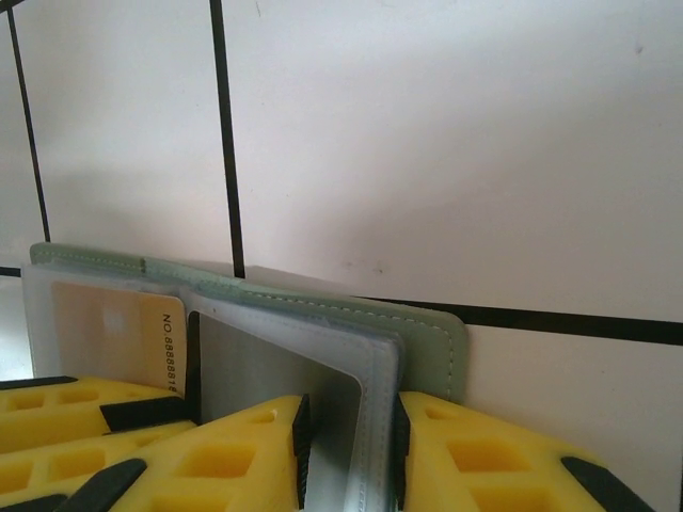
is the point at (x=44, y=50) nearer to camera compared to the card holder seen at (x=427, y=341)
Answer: No.
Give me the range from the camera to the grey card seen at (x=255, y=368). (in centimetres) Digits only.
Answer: 11.0
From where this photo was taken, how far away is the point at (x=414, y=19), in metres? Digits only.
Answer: 0.081
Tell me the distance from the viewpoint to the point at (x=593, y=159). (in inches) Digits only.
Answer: 2.8
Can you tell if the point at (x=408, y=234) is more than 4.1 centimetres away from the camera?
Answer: Yes.
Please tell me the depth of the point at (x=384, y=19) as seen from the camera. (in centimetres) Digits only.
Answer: 8.4
